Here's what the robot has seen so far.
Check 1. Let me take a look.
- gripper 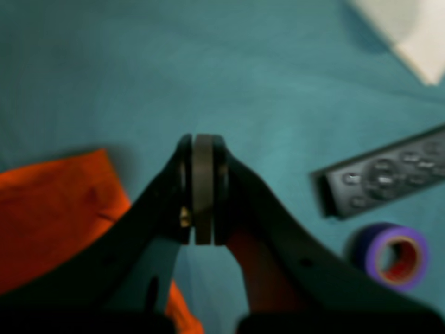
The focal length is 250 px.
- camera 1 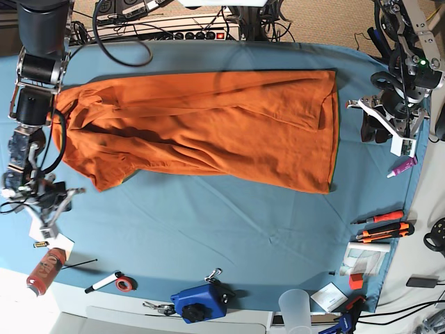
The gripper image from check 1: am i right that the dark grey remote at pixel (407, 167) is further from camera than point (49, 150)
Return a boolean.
True
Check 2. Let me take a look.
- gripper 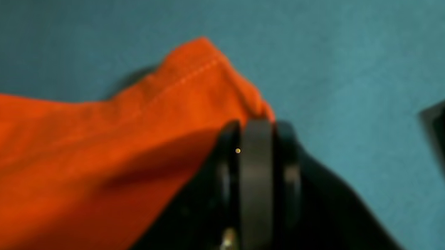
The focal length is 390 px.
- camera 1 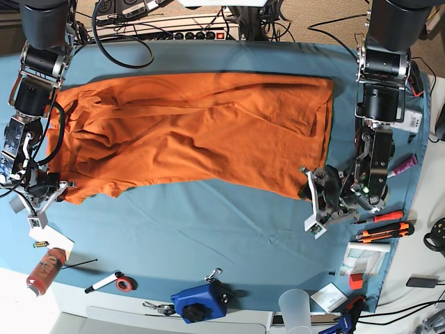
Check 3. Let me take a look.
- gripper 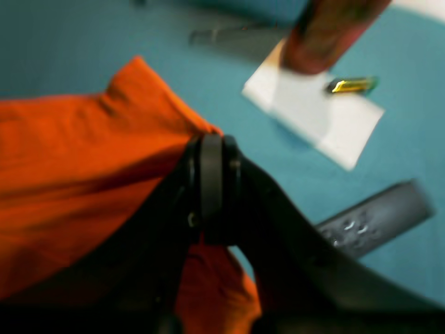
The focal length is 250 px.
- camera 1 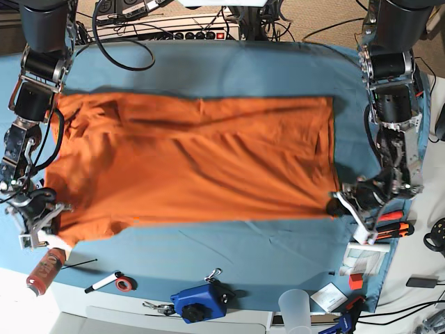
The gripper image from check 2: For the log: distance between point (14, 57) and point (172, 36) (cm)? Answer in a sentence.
I get 6.7 cm.
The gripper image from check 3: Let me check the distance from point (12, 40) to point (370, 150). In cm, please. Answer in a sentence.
They're about 36.7 cm apart.
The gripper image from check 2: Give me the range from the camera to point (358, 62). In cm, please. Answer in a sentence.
It's roughly 17.3 cm from the lens.
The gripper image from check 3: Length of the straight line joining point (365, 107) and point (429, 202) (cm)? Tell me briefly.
Best guess: 11.9 cm.
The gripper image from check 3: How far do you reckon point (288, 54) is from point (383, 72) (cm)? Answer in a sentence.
They're about 12.3 cm apart.
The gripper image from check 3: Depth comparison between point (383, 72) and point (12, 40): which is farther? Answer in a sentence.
It would be point (383, 72).
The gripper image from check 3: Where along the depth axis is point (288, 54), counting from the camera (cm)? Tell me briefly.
26.8 cm or so.
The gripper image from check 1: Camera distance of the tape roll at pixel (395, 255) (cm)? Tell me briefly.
Looks like 21.2 cm.
